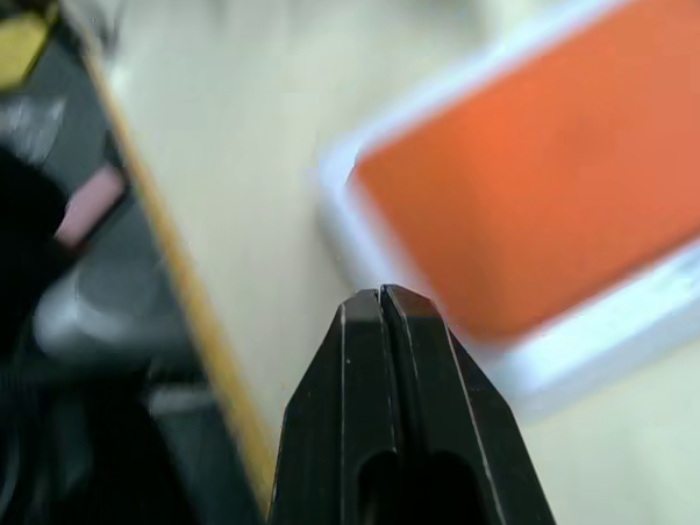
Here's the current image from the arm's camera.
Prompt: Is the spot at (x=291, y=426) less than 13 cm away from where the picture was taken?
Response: yep

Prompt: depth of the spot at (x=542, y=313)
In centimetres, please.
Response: 9.6 cm

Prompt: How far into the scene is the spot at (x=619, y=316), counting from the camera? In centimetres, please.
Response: 9.6 cm

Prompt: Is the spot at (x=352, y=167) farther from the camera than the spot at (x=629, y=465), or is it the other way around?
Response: the spot at (x=352, y=167)

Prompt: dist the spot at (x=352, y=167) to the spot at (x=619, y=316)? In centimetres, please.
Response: 7.7 cm

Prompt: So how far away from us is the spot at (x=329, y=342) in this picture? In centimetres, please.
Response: 7.3 cm

